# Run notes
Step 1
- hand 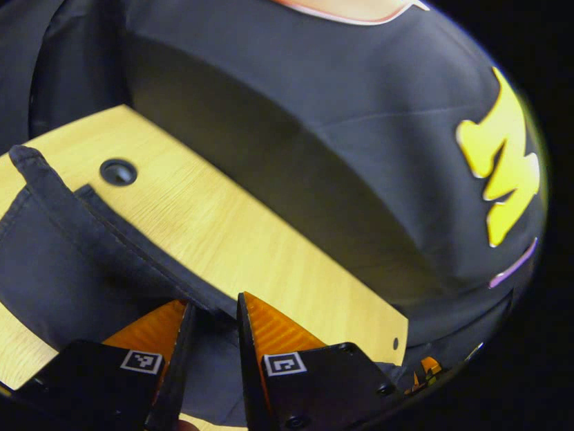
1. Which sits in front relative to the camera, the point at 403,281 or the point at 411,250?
The point at 411,250
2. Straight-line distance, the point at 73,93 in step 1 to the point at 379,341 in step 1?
About 87.8 centimeters
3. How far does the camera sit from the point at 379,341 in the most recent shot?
About 40.4 centimeters
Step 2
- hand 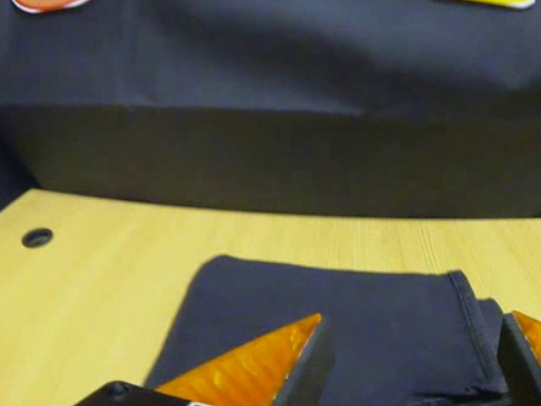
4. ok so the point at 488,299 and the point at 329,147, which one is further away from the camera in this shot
The point at 329,147
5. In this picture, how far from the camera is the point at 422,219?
About 49.1 centimeters
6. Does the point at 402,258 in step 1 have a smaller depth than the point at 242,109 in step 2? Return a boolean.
True
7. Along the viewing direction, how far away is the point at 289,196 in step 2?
About 50.4 centimeters
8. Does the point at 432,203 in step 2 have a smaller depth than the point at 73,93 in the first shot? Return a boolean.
False
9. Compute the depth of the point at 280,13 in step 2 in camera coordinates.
About 38.5 centimeters
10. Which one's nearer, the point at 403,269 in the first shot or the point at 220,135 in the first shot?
The point at 220,135 in the first shot
